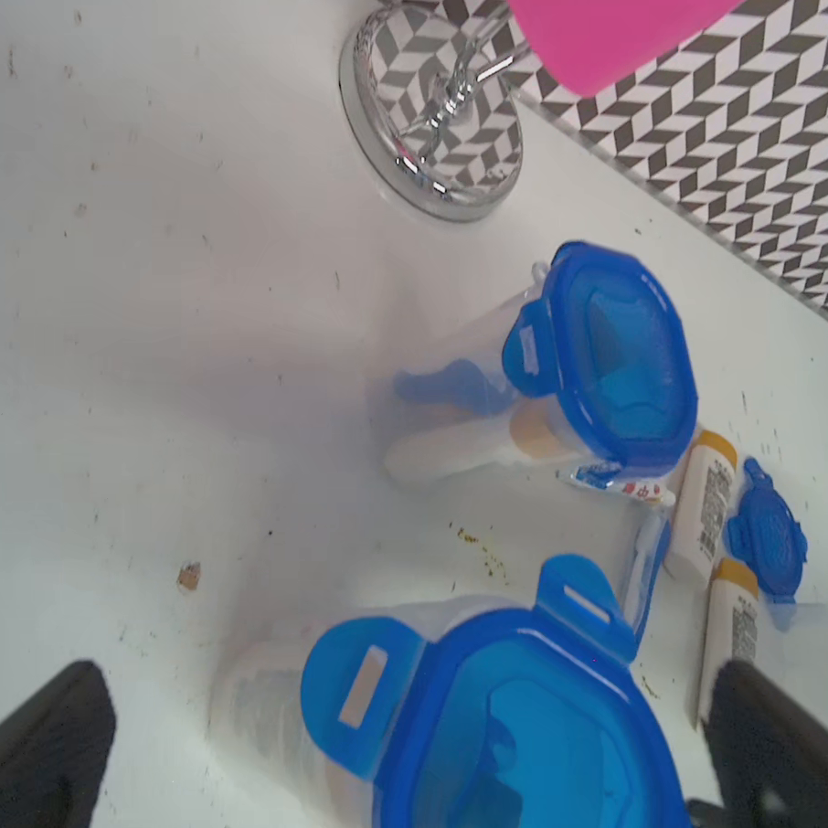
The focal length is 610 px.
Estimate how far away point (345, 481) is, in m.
0.323
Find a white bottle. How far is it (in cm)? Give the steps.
Pixel: (707, 490)
Edge pixels: (686, 580), (721, 437)
Size in the image = √((721 − 686)² + (580 − 437)²) = 147 px
True size ≈ 11.3 cm
Distance from the camera = focal length × true size / size in the image = 610 × 11.3 / 147 = 46.9 cm
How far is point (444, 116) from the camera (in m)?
0.417
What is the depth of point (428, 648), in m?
0.162
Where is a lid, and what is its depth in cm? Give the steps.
Pixel: (598, 342)
Edge pixels: (540, 293), (695, 425)
Size in the image = √((695 − 540)² + (425 − 293)²) = 204 px
True size ≈ 8.5 cm
Distance from the camera = focal length × true size / size in the image = 610 × 8.5 / 204 = 25.4 cm
